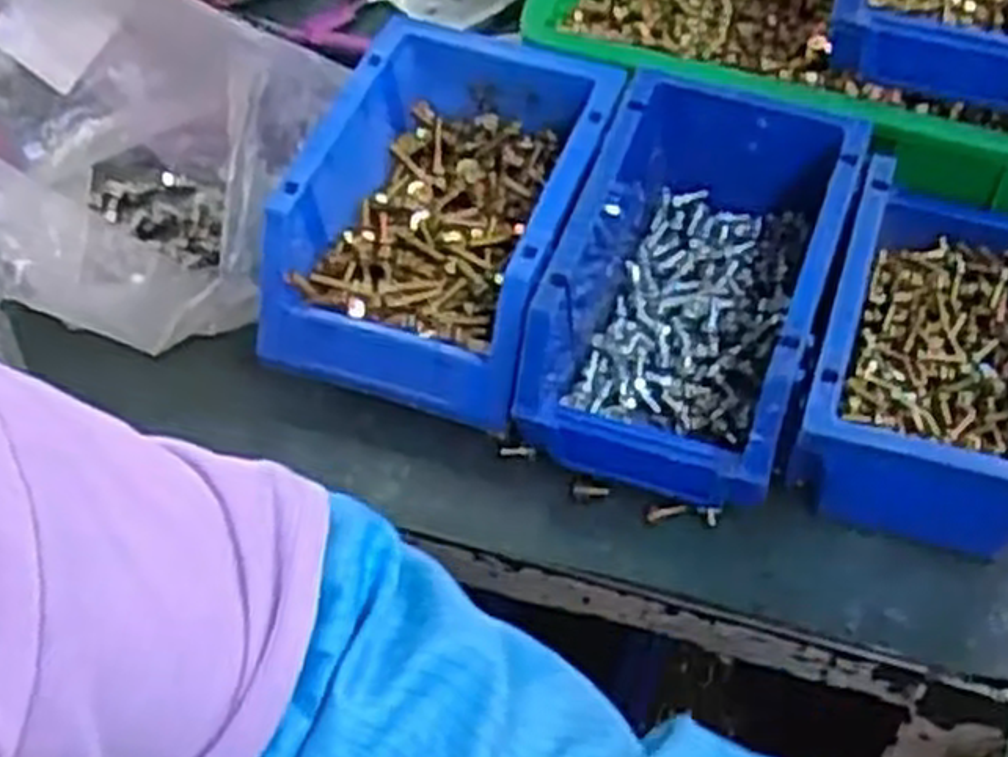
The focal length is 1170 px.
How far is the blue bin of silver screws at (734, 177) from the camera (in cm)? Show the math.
Endpoints: (740, 94), (629, 487)
Physical size ≈ 16.8 cm
Size in pixels = √((740 − 629)² + (487 − 94)²) = 408 px
Depth = focal length × physical size / size in pixels = 1170 × 16.8 / 408 = 48.2 cm
